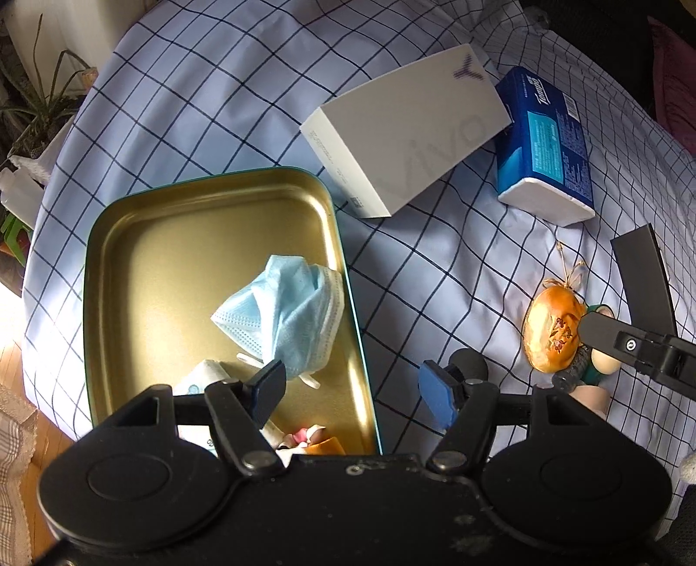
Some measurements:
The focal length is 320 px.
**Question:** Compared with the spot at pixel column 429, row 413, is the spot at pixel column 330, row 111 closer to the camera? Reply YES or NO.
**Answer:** YES

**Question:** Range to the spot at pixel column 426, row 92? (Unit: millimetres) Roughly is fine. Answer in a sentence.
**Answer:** The distance from the camera to the spot at pixel column 426, row 92 is 219 mm.

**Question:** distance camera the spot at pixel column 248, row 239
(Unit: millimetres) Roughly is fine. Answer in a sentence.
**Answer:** Along the camera's viewing axis, the spot at pixel column 248, row 239 is 246 mm out.

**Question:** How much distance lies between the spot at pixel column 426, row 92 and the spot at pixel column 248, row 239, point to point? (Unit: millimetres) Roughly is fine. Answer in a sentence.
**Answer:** The distance from the spot at pixel column 426, row 92 to the spot at pixel column 248, row 239 is 185 mm.

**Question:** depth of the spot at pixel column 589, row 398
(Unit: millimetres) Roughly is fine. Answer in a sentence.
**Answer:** From the lens, the spot at pixel column 589, row 398 is about 243 mm away.

